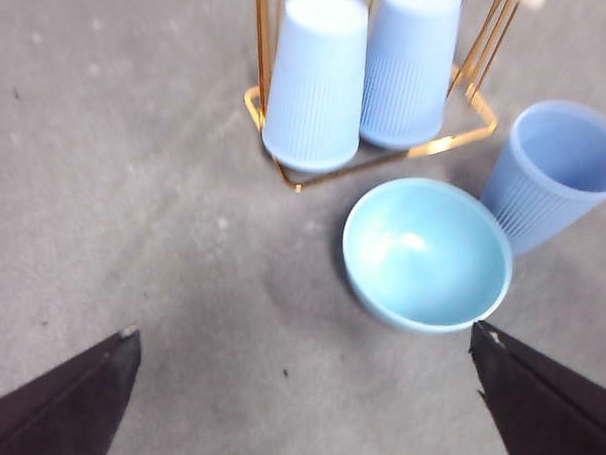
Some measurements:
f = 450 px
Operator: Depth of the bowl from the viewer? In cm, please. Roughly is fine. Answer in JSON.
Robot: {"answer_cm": 38}
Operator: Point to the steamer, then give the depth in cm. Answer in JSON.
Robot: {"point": null, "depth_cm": null}
